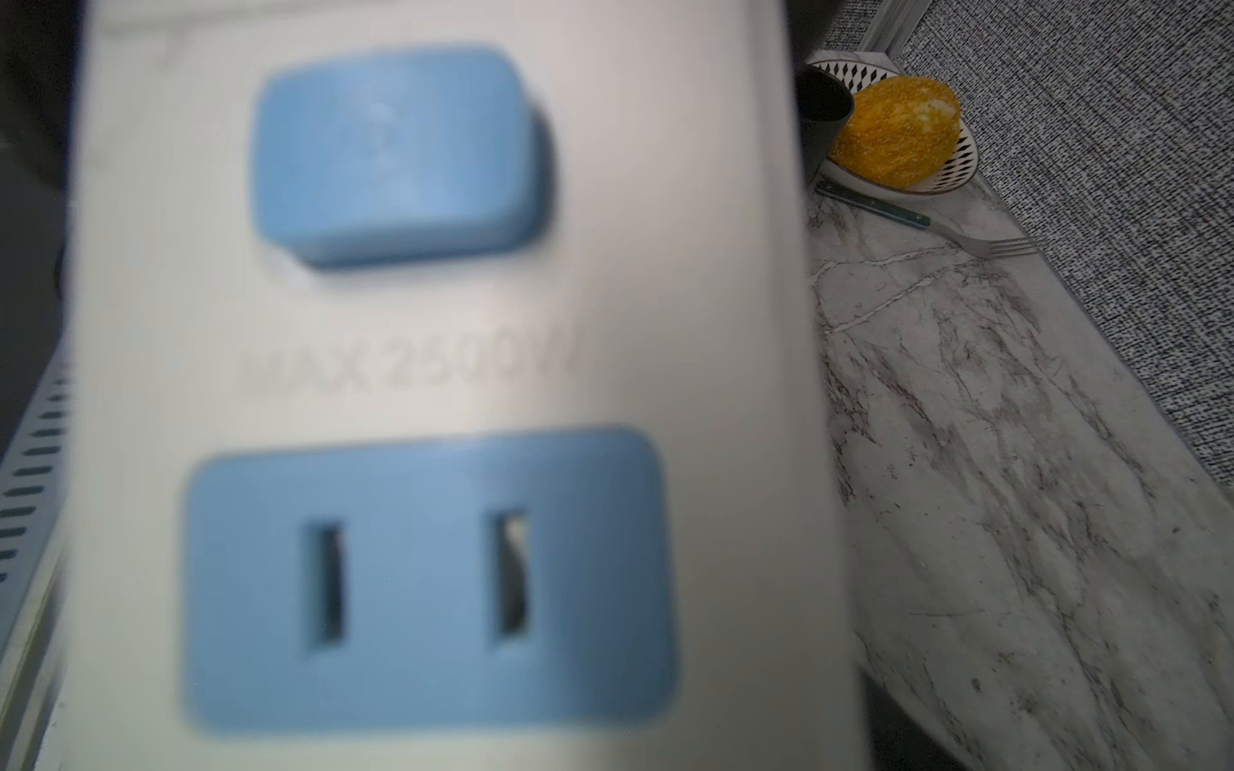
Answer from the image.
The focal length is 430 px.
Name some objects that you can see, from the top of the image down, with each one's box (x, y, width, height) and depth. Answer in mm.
1. white patterned plate: [811, 60, 168, 141], 461 mm
2. yellow bread: [830, 76, 130, 112], 416 mm
3. fork: [815, 179, 230, 80], 458 mm

